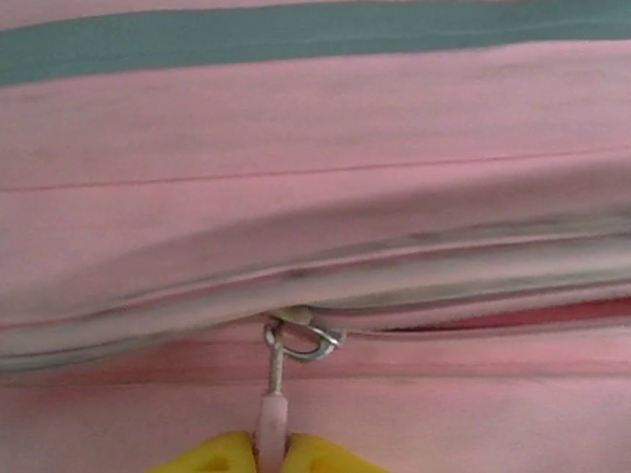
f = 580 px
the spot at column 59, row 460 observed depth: 11.6 cm
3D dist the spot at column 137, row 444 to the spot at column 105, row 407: 1.0 cm
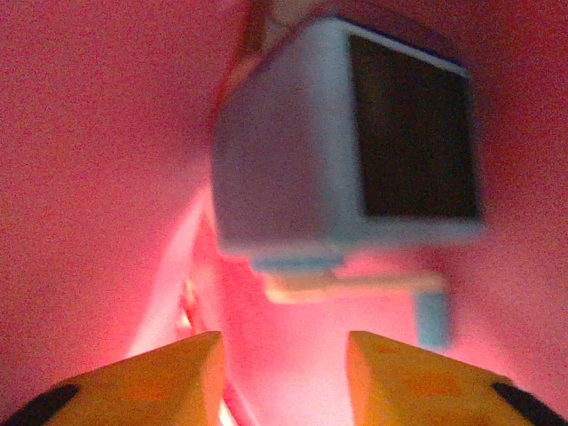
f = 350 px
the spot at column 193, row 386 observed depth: 6.5 cm
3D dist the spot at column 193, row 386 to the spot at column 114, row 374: 1.7 cm
